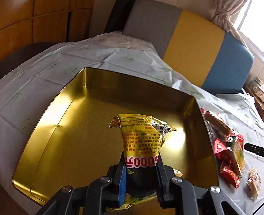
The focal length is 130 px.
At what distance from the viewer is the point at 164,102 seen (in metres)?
0.307

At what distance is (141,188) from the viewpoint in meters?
0.085

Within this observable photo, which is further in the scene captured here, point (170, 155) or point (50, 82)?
point (50, 82)

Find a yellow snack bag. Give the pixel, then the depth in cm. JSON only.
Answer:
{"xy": [141, 139], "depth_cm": 9.6}

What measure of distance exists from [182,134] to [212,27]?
0.951 metres

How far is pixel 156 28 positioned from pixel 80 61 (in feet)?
2.320

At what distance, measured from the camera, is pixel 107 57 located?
442 mm

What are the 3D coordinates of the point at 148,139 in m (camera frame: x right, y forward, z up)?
(0.013, 0.097, -0.025)

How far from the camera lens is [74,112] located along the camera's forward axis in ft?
0.772

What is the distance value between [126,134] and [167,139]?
0.163 meters

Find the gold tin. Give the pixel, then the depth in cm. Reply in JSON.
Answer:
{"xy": [45, 142], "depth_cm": 16.9}

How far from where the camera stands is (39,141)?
0.495 feet

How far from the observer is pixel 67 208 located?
43 mm

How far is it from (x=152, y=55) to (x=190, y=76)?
525mm

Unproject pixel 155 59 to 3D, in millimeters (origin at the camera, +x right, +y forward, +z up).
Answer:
(99, 532, 212)

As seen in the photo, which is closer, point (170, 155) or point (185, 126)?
point (170, 155)

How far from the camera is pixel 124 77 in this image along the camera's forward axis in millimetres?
282

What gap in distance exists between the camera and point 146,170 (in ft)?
0.294
